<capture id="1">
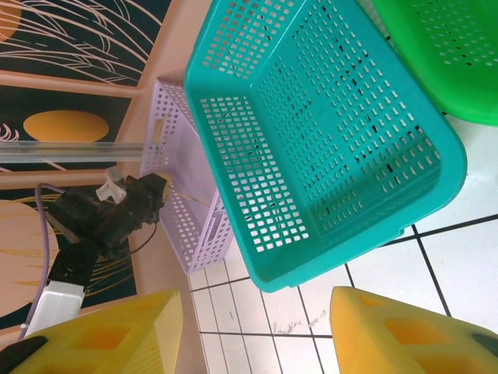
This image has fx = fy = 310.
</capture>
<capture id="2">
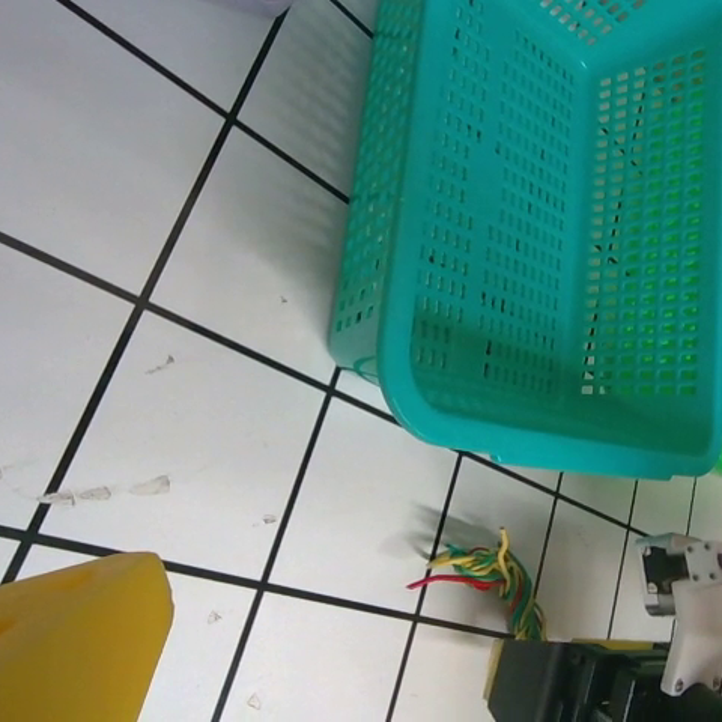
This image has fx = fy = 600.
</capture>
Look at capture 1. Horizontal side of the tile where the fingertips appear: left
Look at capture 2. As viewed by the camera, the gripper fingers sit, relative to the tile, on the right.
